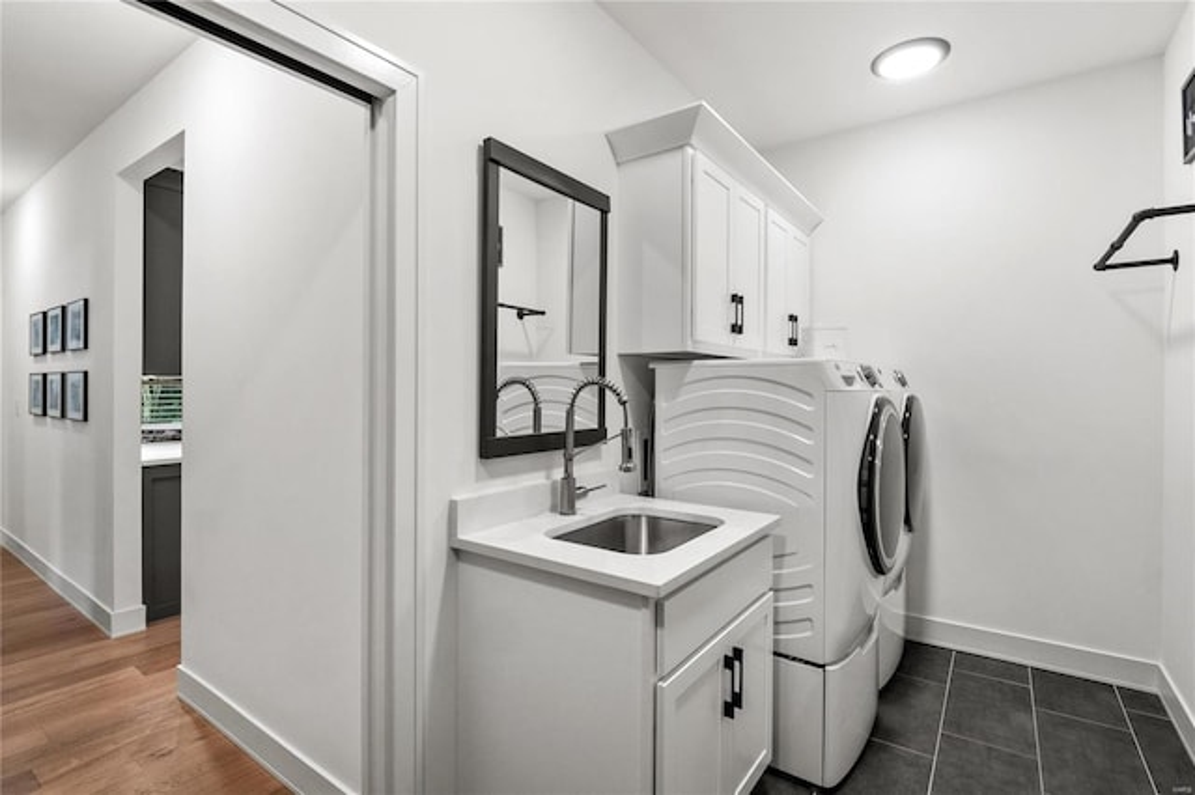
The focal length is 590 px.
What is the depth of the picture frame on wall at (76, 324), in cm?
328.9
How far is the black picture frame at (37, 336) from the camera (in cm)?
387.9
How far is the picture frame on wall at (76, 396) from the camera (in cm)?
328.4
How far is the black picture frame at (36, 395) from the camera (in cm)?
388.9
